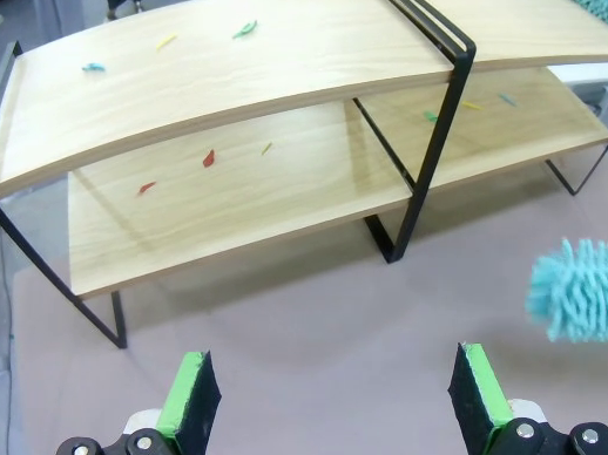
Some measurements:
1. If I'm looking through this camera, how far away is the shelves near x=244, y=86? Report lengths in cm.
31.0 cm.
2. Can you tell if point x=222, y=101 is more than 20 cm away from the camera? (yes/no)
Yes.
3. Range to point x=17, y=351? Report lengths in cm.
52.0 cm.
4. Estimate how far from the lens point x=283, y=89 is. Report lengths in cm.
30.7 cm.
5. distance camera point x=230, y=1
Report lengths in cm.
38.9 cm.
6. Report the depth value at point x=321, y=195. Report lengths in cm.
47.9 cm.
